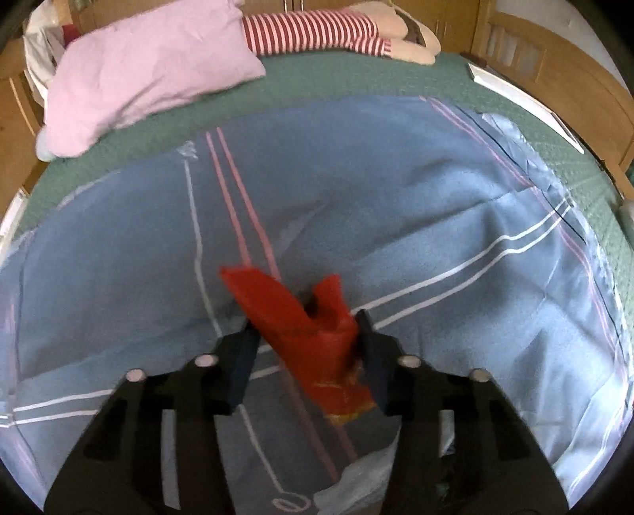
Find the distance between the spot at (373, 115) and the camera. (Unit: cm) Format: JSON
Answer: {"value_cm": 26.0}
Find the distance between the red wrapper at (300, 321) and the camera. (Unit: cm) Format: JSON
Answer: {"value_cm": 9.6}
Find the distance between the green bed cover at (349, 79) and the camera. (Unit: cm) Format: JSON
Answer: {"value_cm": 34.7}
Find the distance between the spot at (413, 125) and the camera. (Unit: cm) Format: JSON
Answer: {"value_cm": 25.1}
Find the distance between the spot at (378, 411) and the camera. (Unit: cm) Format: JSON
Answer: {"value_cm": 10.6}
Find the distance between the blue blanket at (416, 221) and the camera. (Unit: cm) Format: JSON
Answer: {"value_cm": 16.8}
